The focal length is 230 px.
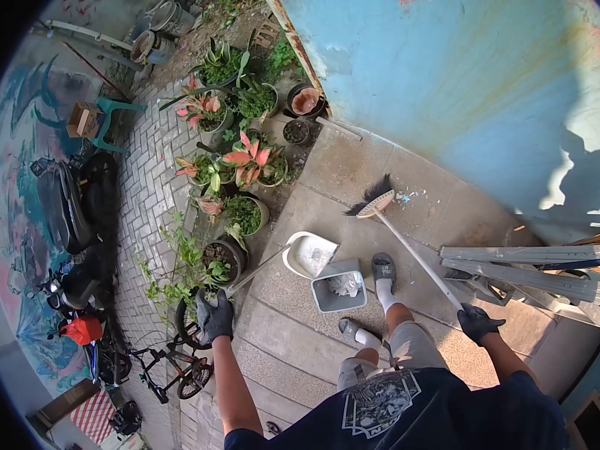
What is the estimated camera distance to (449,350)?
1139 mm

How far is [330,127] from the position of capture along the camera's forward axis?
46.98 inches

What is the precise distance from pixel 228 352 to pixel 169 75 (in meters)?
2.337

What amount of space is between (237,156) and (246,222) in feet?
1.238

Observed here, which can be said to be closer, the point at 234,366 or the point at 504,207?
the point at 234,366

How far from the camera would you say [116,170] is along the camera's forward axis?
1857mm

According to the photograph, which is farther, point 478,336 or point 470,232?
point 470,232

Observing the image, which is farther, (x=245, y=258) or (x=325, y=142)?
(x=245, y=258)

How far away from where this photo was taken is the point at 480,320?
0.422 meters

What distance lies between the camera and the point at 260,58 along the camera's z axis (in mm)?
1334

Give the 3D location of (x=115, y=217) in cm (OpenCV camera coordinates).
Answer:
(-200.5, -8.7, 190.3)

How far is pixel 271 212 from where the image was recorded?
1470 millimetres

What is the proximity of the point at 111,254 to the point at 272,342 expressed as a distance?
2050 mm

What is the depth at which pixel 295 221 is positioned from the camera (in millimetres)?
1304

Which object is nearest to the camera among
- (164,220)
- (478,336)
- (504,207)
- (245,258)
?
(478,336)

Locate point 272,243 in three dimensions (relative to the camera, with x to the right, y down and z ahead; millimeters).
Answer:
(-162, 107, 1374)

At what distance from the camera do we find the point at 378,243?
118.0cm

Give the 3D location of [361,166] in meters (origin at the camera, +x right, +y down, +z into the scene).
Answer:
(0.319, -0.308, 1.163)

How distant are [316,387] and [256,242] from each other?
3.905 feet

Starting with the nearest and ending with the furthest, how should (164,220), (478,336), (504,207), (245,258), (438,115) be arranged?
(478,336), (438,115), (504,207), (245,258), (164,220)

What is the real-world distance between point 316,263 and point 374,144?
72.8 centimetres

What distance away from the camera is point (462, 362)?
111.3 cm

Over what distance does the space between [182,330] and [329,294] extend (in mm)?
978
